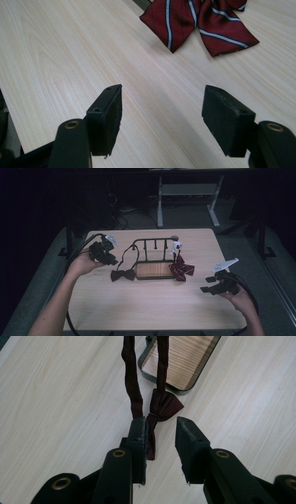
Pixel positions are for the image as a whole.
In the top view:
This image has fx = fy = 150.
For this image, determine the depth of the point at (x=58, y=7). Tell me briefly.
In camera coordinates, the point at (x=58, y=7) has a depth of 249 millimeters.
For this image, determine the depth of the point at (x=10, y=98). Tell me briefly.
In camera coordinates, the point at (x=10, y=98) has a depth of 202 millimeters.
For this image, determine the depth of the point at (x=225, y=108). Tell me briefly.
In camera coordinates, the point at (x=225, y=108) has a depth of 76 millimeters.
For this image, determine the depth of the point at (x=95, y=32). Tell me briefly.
In camera coordinates, the point at (x=95, y=32) has a depth of 223 millimeters.
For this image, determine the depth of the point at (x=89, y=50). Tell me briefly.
In camera coordinates, the point at (x=89, y=50) has a depth of 213 millimeters.
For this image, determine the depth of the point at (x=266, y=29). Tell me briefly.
In camera coordinates, the point at (x=266, y=29) has a depth of 196 millimeters.
